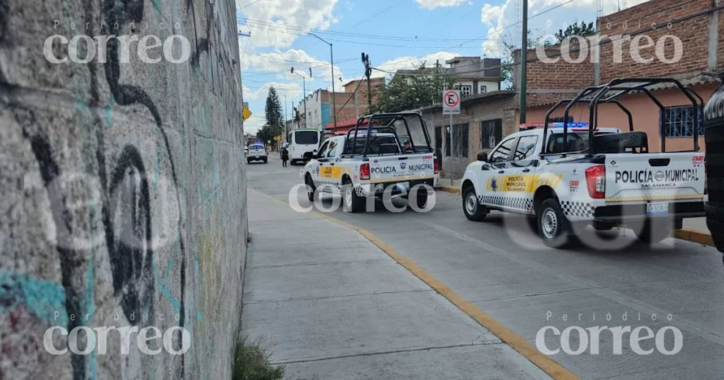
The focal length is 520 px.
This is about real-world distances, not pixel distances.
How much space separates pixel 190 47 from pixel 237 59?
5.23 m

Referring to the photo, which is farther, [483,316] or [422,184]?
[422,184]

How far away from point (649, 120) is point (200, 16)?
1369cm

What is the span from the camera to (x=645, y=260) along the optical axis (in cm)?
703

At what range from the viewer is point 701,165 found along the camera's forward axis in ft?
23.8

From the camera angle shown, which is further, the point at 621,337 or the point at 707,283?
the point at 707,283

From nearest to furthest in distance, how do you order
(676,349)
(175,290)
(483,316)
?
(175,290), (676,349), (483,316)

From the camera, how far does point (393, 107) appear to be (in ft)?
124

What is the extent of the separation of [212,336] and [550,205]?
6.61 metres

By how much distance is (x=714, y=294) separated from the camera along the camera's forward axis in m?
5.45

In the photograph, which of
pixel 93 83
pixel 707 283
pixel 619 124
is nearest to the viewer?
pixel 93 83

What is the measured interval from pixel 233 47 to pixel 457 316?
155 inches

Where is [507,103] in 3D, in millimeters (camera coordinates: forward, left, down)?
(18719, -5203, -3101)

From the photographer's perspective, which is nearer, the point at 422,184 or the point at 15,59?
the point at 15,59

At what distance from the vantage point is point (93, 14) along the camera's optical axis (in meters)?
1.05

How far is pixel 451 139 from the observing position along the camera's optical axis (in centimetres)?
1658

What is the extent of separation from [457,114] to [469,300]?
56.2 feet

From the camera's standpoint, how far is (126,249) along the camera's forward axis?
1149 mm

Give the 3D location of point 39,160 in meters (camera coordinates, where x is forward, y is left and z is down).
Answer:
(0.80, 0.49, -0.05)

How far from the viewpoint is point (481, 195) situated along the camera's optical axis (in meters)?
10.2

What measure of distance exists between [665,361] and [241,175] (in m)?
4.81

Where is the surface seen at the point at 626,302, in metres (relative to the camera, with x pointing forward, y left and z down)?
(5.25, -2.66, 1.13)

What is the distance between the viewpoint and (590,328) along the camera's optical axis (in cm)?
456
